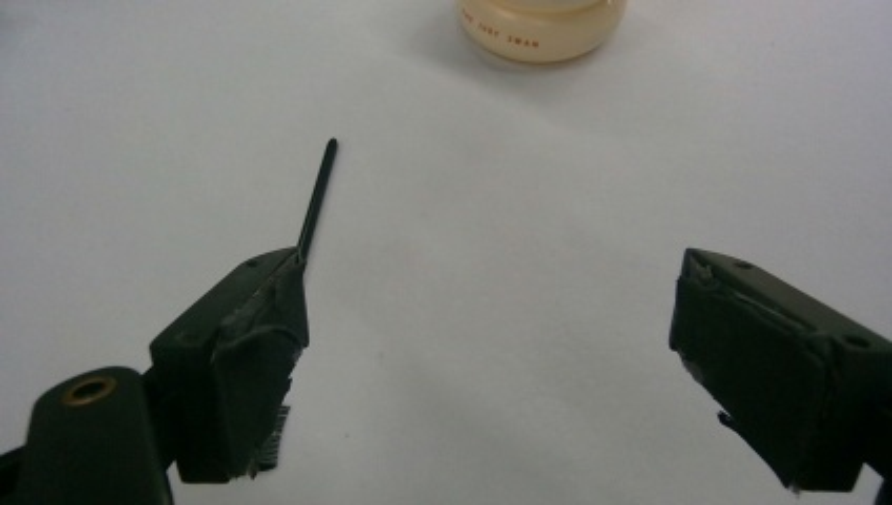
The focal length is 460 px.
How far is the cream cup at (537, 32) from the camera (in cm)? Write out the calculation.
Physical span ≈ 8.3 cm
Opposite edges: (468, 32), (613, 32)
Span in pixels = 613 − 468 = 145 px
Distance from the camera = focal length × physical span / span in pixels = 460 × 8.3 / 145 = 26.3 cm
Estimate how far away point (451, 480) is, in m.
0.169
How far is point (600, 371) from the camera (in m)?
0.186
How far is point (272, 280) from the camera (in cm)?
8.3
